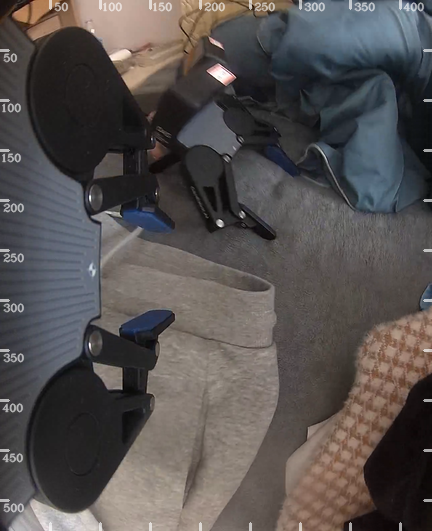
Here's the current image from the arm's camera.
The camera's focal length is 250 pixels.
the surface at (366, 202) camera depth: 228mm
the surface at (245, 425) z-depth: 151mm
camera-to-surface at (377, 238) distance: 211mm
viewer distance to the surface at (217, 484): 126mm
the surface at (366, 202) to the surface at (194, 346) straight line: 224mm
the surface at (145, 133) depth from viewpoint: 78mm
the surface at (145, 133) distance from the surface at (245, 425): 181mm
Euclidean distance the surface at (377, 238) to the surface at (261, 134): 161mm
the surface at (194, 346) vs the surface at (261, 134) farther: the surface at (261, 134)
